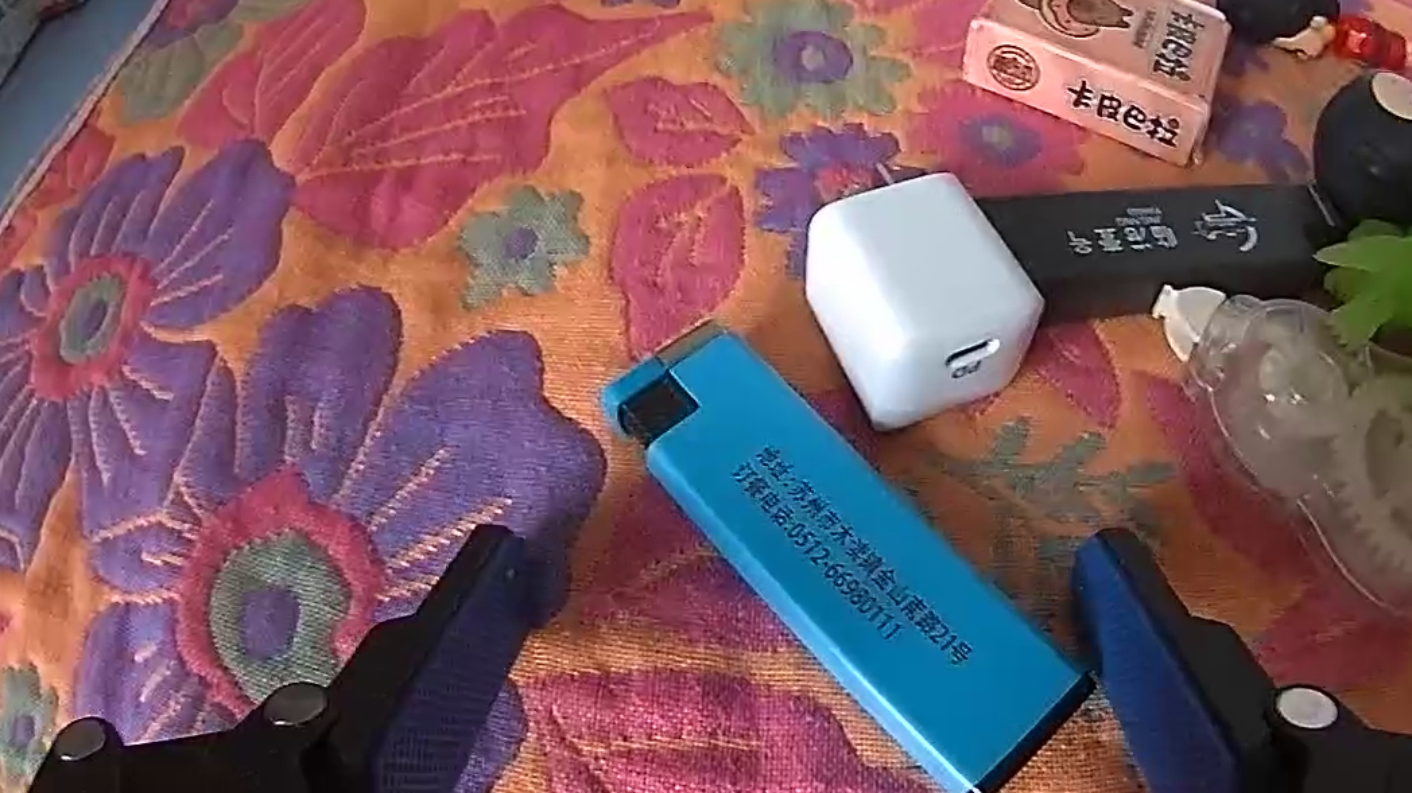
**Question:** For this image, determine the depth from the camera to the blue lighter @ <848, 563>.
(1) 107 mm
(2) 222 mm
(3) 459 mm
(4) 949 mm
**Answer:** (1) 107 mm

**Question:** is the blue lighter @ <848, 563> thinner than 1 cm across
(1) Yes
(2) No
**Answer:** (2) No

